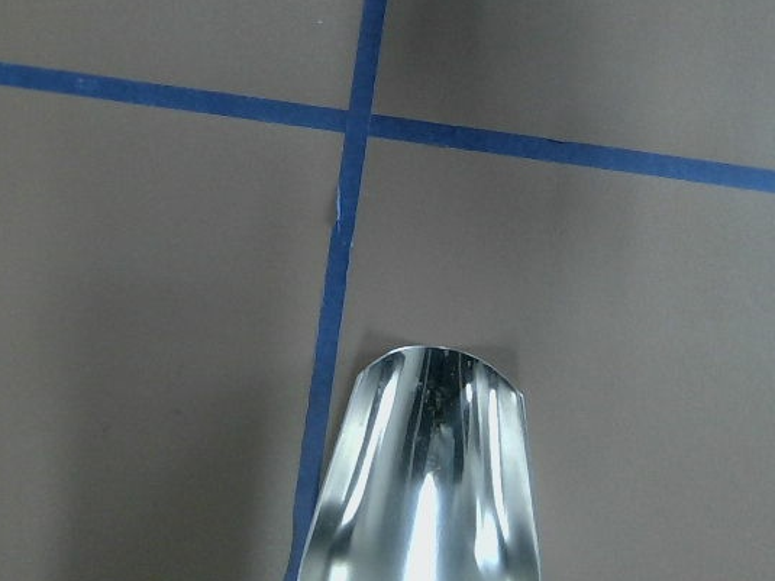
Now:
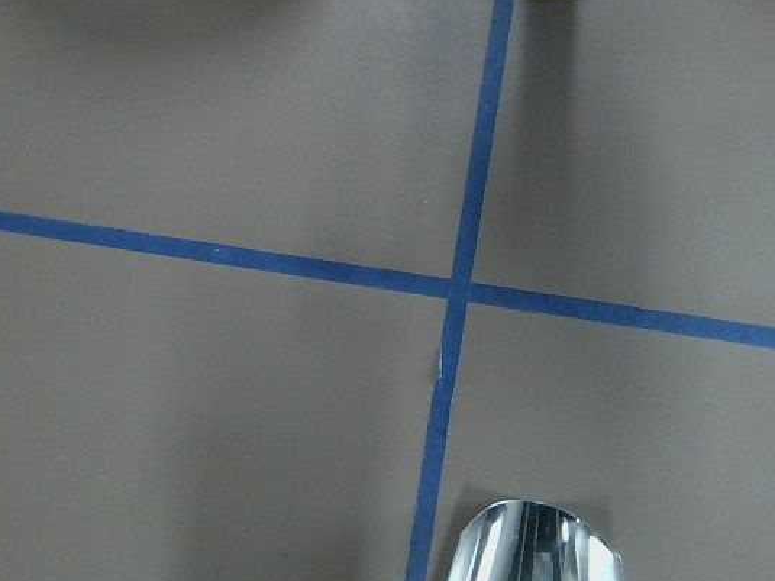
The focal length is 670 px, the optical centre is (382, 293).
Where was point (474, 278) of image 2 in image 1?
[374, 110]
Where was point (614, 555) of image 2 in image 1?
[518, 396]
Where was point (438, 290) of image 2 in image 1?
[334, 123]
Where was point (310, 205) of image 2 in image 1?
[187, 26]
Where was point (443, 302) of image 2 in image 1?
[341, 136]
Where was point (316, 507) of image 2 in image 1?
[208, 361]
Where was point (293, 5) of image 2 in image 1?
out of view
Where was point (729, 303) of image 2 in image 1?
[647, 133]
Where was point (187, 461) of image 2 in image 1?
[64, 316]
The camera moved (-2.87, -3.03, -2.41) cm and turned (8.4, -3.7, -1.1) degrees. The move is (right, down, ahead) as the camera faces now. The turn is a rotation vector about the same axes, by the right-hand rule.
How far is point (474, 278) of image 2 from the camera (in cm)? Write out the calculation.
Match in image 1: (374, 110)
Lens distortion: small
Corrected for the turn = (374, 110) rotated by (-8.4, 3.7, 1.1) degrees = (419, 212)
Parallax in y = 212 - 278 = -66 px
Pixels from centre = 212 - 293 = -81 px
Depth = (focal length * move down - pixels from centre * move ahead) / parallax = (670 * (-3.03) - (-81) * (-2.41)) / (-66) = (-2030.1 - 195.21) / (-66) = -2225.31 / (-66) = 33.7 cm
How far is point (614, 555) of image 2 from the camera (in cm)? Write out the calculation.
Match in image 1: (518, 396)
Lens distortion: small
Corrected for the turn = (518, 396) rotated by (-8.4, 3.7, 1.1) degrees = (566, 505)
Parallax in y = 505 - 555 = -50 px
Pixels from centre = 505 - 293 = 212 px
Depth = (focal length * move down - pixels from centre * move ahead) / parallax = (670 * (-3.03) - 212 * (-2.41)) / (-50) = (-2030.1 - (-510.92)) / (-50) = -1519.18 / (-50) = 30.4 cm
